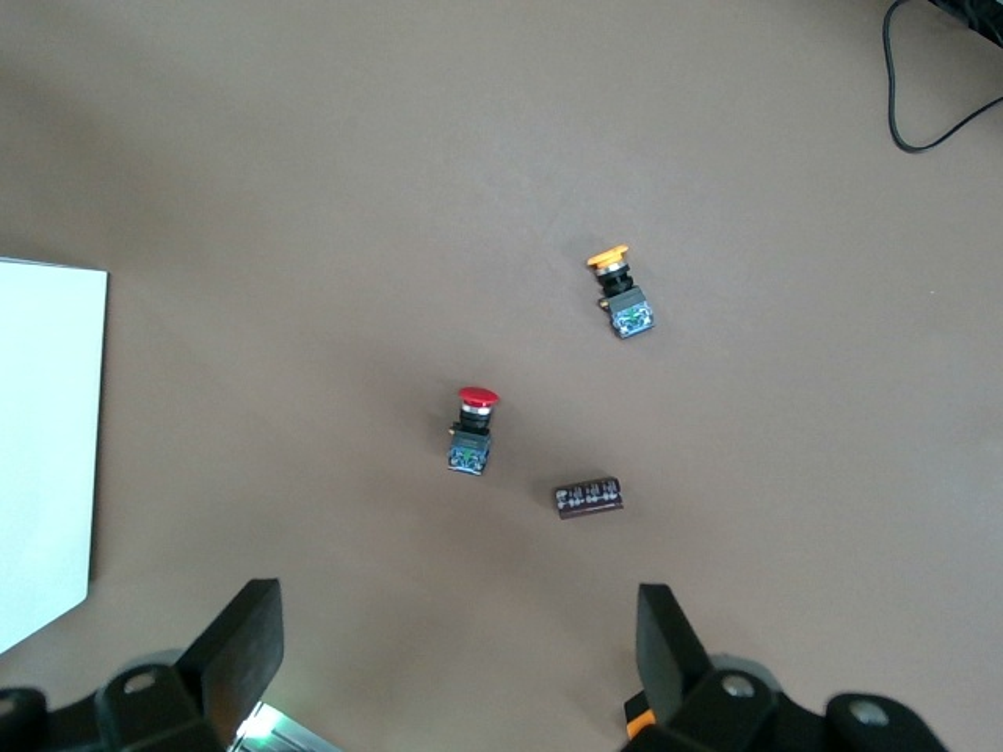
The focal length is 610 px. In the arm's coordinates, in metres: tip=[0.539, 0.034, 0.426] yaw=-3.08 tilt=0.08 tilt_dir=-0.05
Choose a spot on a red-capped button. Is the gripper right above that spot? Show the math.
Red-capped button: at (478, 398)
Going straight down, the gripper lands at: (524, 392)
Gap right in the image ≈ -0.042 m
Gap up in the image ≈ -0.001 m
Image right, in the arm's axes = (cos(yaw), sin(yaw)) = (cos(-3.08), sin(-3.08)) = (-0.998, -0.062)
Image up, in the arm's axes = (-sin(yaw), cos(yaw)) = (0.062, -0.998)
Move = gap right * image right + gap up * image up = -0.042 * (-0.998, -0.062) + (-0.001) * (0.062, -0.998) = (0.042, 0.004) m
Target = tip + move = (0.539, 0.034) + (0.042, 0.004) = (0.581, 0.038) m
Distance to move = sqrt(0.042^2 + 0.004^2) = 0.042 m
Lined up (within 0.02 m)? 0.042 >= 0.02, so no
